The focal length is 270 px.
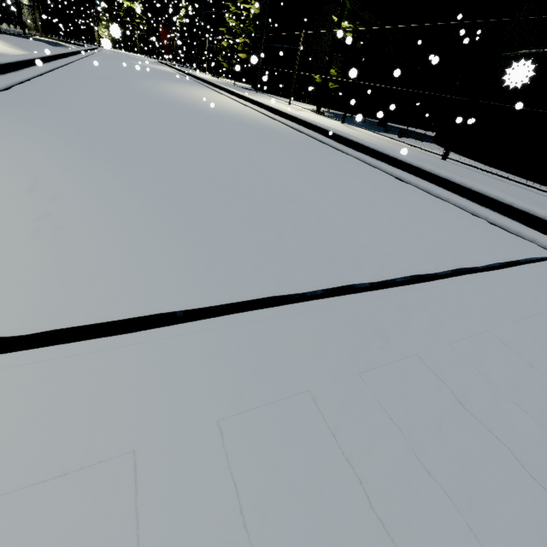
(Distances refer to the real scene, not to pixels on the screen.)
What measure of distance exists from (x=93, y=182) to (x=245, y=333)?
2250 millimetres

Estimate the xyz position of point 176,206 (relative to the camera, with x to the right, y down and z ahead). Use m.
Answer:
(-0.89, -0.61, 2.50)

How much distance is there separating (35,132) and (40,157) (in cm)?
105

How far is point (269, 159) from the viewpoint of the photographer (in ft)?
14.9

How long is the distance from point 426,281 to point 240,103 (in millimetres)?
12144

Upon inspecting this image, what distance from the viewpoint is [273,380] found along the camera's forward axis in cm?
123

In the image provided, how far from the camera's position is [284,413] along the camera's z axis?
1119mm

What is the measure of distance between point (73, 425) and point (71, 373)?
224 millimetres

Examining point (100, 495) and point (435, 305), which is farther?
point (435, 305)

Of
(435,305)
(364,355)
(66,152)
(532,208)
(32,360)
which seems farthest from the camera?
(532,208)

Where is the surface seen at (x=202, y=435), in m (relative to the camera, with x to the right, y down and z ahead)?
(-0.26, 0.59, 1.00)

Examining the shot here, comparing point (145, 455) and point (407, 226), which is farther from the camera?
point (407, 226)

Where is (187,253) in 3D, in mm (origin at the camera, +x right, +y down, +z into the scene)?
(-598, -140, 1905)

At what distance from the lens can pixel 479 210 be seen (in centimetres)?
405

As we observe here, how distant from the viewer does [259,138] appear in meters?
5.96

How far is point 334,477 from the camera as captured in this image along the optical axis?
96 centimetres

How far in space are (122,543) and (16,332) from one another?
96cm

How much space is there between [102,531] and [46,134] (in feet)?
14.4

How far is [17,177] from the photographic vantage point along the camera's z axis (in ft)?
7.74

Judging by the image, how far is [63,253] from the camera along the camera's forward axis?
1675 millimetres

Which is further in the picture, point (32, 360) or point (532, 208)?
point (532, 208)

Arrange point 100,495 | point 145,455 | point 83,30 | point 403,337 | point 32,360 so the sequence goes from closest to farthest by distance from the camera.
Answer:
point 100,495, point 145,455, point 32,360, point 403,337, point 83,30

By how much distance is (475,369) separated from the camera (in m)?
1.51
